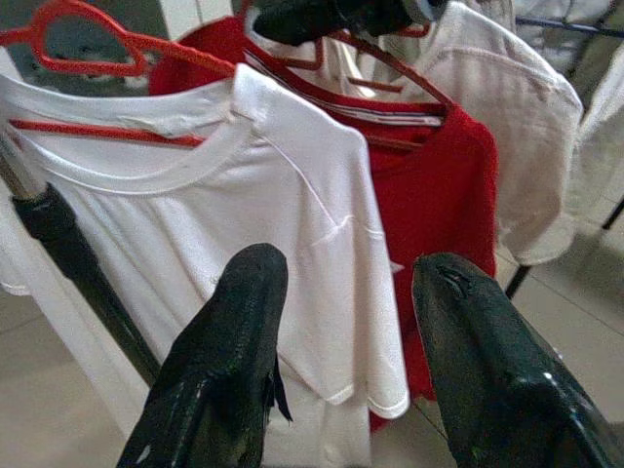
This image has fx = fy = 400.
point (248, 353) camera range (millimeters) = 65
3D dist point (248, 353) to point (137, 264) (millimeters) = 299
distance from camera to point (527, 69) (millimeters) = 362
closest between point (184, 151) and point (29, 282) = point (184, 151)
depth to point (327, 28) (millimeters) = 278
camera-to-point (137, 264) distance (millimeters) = 330
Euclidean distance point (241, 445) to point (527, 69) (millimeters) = 409
